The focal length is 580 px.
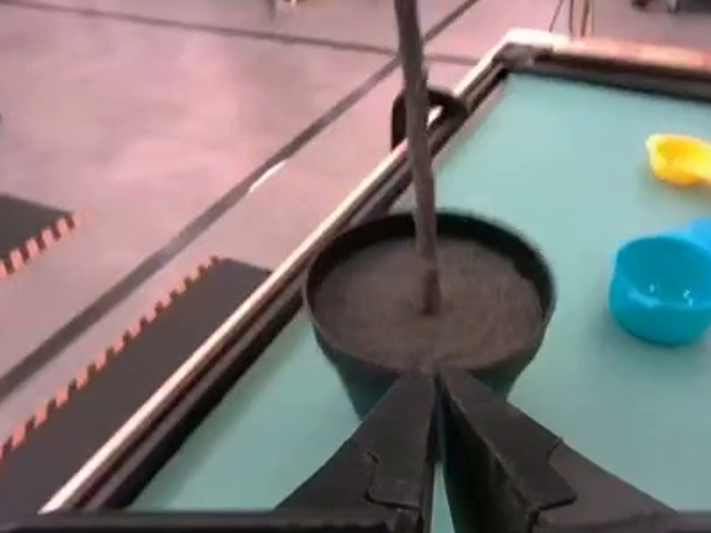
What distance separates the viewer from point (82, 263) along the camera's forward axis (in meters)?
2.026

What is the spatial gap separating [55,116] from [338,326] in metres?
3.203

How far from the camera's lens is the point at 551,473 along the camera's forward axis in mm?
63

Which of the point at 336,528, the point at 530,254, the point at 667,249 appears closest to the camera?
the point at 336,528

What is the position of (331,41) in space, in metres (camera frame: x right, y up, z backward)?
(-0.139, 1.356, -3.551)

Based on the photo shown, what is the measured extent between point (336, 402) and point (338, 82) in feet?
9.605

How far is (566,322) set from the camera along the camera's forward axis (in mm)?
374

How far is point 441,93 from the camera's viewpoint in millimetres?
598

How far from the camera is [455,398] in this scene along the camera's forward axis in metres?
0.088

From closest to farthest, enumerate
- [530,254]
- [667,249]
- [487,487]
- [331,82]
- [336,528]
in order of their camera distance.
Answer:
[336,528], [487,487], [530,254], [667,249], [331,82]

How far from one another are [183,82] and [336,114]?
99.1 cm

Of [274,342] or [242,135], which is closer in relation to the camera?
[274,342]

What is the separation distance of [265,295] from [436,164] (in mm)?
235

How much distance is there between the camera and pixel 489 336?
0.839ft

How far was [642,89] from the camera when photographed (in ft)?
2.107

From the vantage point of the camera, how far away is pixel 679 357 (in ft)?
1.120

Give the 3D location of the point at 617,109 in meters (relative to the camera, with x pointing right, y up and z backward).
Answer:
(0.283, 0.169, -0.613)

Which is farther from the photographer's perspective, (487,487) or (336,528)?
(487,487)

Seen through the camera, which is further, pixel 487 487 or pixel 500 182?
pixel 500 182

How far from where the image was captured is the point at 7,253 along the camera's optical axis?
2.111 m

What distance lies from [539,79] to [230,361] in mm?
529

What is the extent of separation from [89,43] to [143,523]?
14.365 ft

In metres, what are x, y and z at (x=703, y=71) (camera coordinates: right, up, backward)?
(0.403, 0.226, -0.654)
